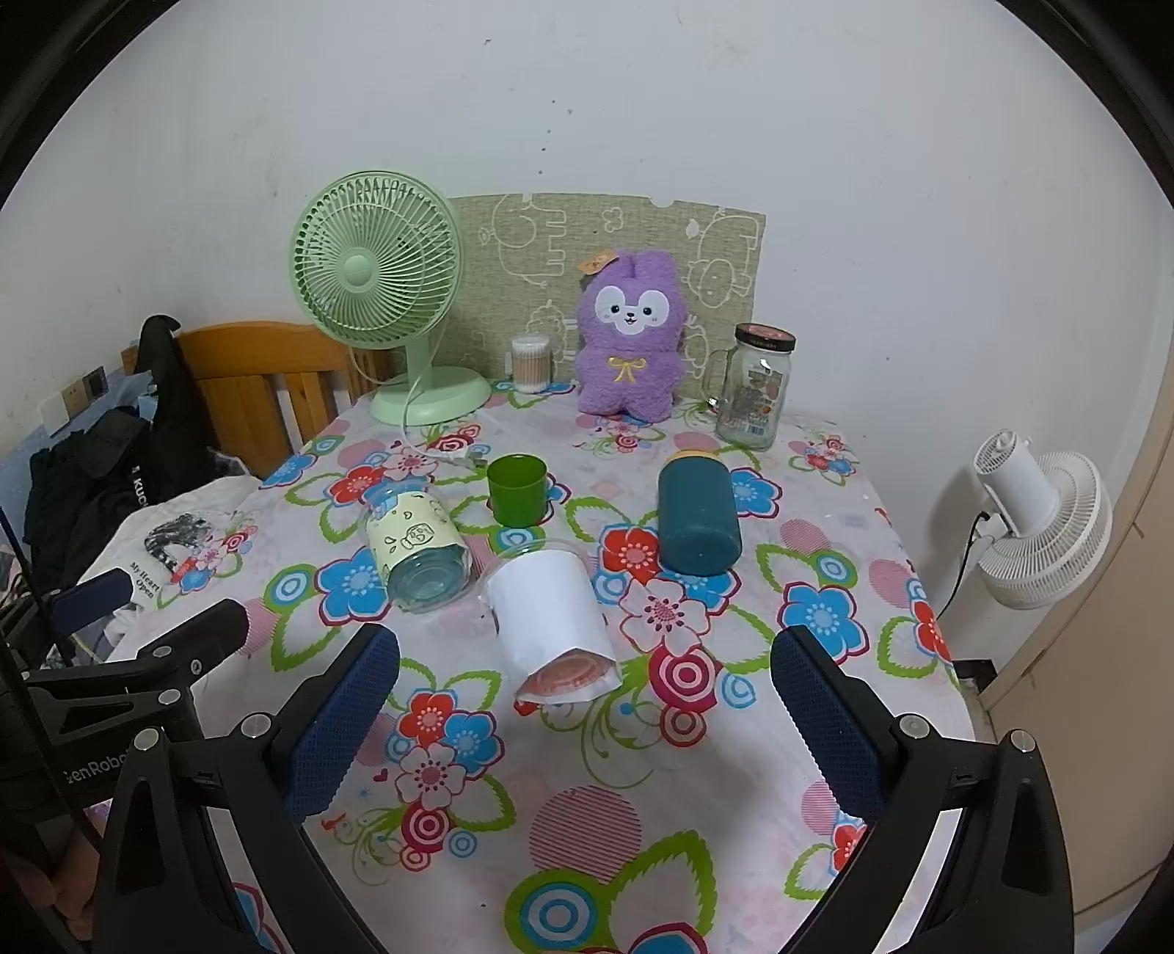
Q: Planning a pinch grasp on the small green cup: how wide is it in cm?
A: 4.8
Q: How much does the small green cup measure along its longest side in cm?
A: 6.8
